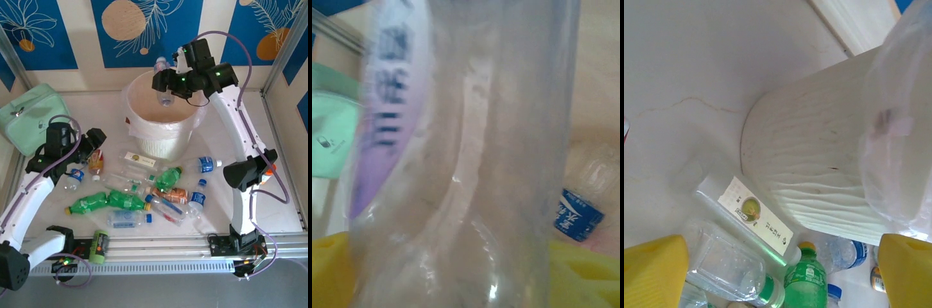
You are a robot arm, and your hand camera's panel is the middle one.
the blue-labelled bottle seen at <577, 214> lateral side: right
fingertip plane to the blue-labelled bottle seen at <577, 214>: 18.0 centimeters
